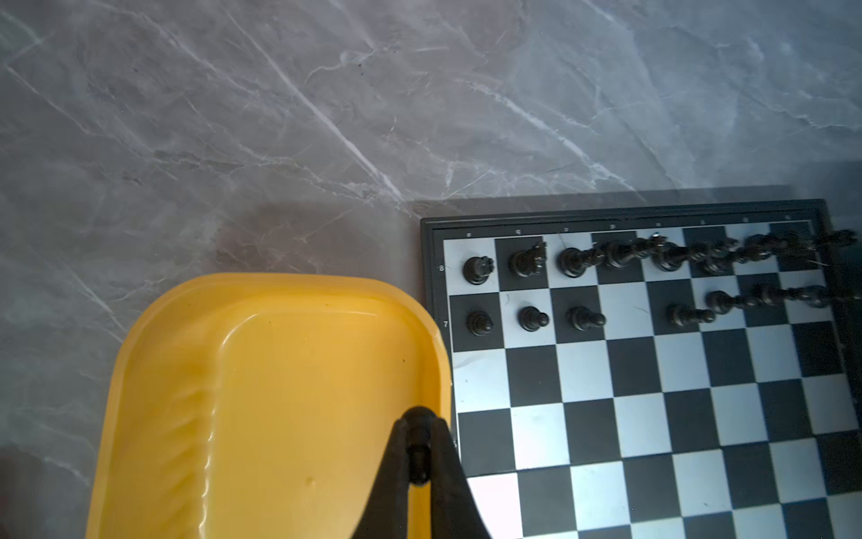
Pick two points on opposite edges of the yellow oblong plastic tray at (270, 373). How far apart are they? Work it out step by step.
True span: about 16.3 cm
Edges: (107, 406), (449, 406)
Span in pixels = 449 - 107 = 342 px
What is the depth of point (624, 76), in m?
0.262
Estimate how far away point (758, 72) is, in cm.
27.2
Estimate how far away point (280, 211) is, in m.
0.226
